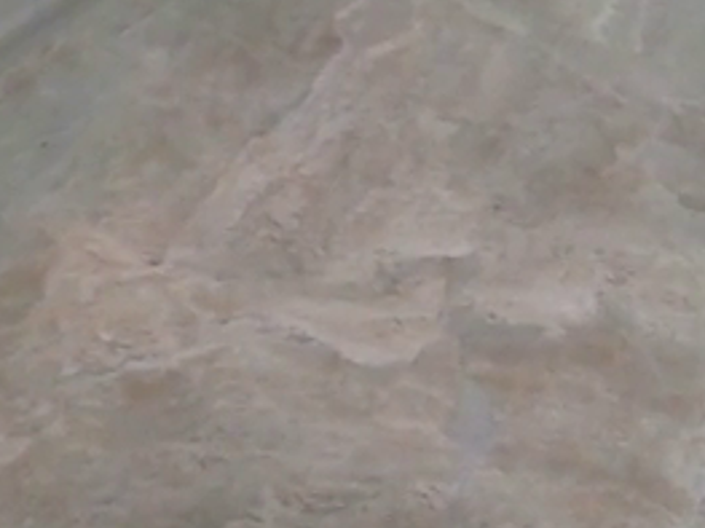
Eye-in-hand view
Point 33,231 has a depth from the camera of 269mm.
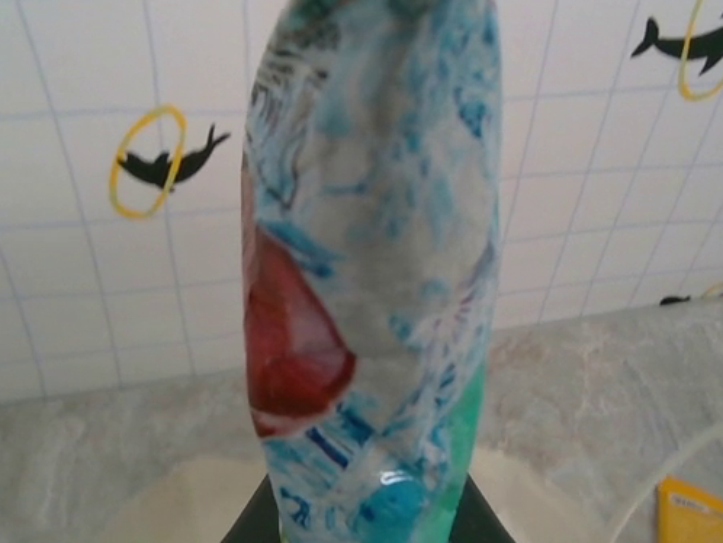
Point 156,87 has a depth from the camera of 435mm.
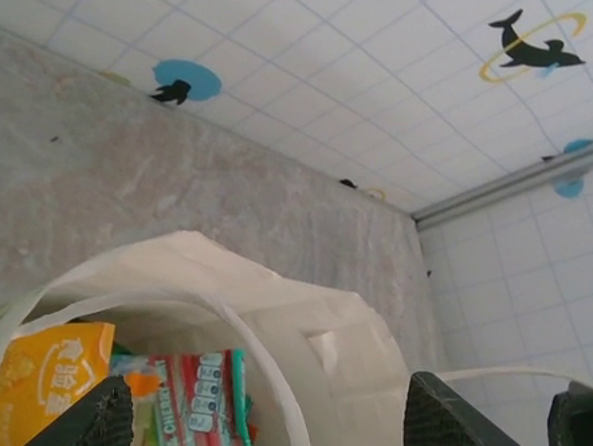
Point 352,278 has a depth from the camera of 791mm.
